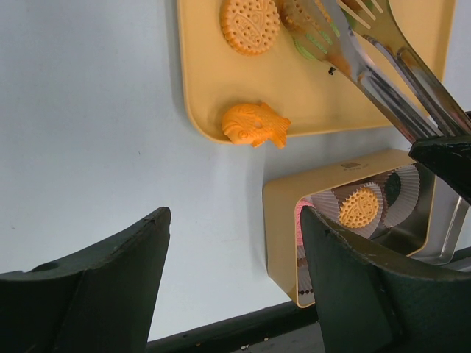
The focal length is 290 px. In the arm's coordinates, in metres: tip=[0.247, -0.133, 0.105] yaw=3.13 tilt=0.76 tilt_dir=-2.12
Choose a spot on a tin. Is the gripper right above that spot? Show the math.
Tin: pixel (283, 220)
Going straight down, the gripper lands at: (183, 175)
Offset right in the picture ≈ 0.077 m
Offset up in the picture ≈ -0.043 m
Picture right, in the arm's axes = (cos(yaw), sin(yaw)) = (cos(3.13), sin(3.13)) = (-1.000, 0.012)
Picture up, in the arm's axes = (-sin(yaw), cos(yaw)) = (-0.012, -1.000)
Move = offset right × picture right + offset up × picture up = 0.077 × (-1.000, 0.012) + (-0.043) × (-0.012, -1.000) = (-0.076, 0.044) m
New position = tip + move = (0.247, -0.133) + (-0.076, 0.044) = (0.171, -0.089) m
Distance to move = √((-0.076)² + 0.044²) = 0.088 m
Lined up (within 0.02 m)? 0.088 ≥ 0.02, so no
